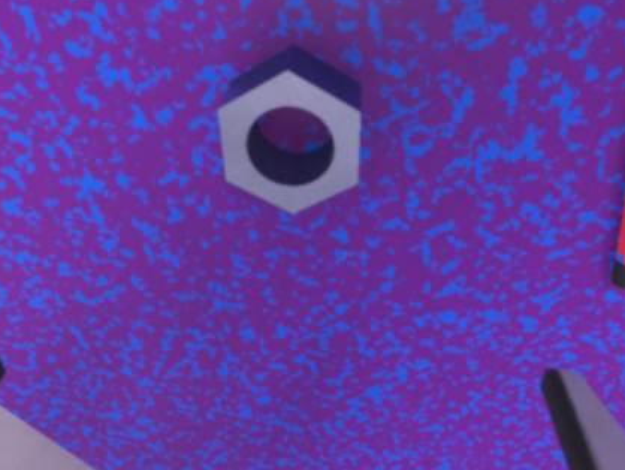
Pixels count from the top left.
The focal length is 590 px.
In the depth comparison of the nut seen at (274, 163) and the spot at (278, 355), the closer one is the nut seen at (274, 163).
Between the spot at (247, 389) and the spot at (574, 175), the object deeper in the scene is the spot at (247, 389).
The spot at (111, 89) and the nut seen at (274, 163) are 0.05 metres apart.
The actual distance between the spot at (278, 355) and the spot at (420, 261) is close to 0.08 metres.
The spot at (111, 89) sits 0.18 metres from the camera.
The actual distance between the spot at (574, 175) and the spot at (247, 389) is close to 0.16 metres.
